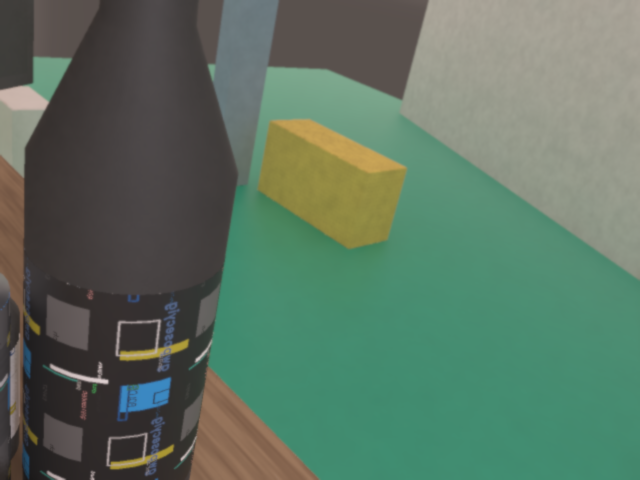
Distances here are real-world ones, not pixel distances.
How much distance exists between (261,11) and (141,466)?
2619 mm

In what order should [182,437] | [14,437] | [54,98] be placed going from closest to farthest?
[54,98] → [182,437] → [14,437]

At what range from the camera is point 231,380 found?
171.5 centimetres

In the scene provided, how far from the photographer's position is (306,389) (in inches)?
68.76

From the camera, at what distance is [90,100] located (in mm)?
199

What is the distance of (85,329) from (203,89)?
0.307 feet

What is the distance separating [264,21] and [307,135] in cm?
51.4

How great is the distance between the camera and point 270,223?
269.2 centimetres

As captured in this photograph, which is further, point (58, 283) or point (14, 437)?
point (14, 437)

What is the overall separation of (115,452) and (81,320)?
62mm

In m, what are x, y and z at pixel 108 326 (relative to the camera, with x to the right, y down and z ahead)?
(-0.074, 0.030, 0.220)

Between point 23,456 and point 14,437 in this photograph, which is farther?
point 14,437

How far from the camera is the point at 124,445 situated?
0.808 feet

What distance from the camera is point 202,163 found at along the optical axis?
0.21 metres

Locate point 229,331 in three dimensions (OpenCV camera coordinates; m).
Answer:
(-0.277, 0.280, 1.919)

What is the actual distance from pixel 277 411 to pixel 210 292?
57.72 inches

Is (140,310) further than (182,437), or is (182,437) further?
(182,437)

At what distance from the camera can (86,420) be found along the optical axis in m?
0.24

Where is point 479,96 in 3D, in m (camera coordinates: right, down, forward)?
(1.066, -0.959, 4.187)

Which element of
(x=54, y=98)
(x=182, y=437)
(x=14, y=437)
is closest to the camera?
(x=54, y=98)

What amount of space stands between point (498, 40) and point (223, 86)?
6.954ft

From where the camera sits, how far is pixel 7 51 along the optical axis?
54.0cm

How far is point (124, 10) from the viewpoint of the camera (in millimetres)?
196
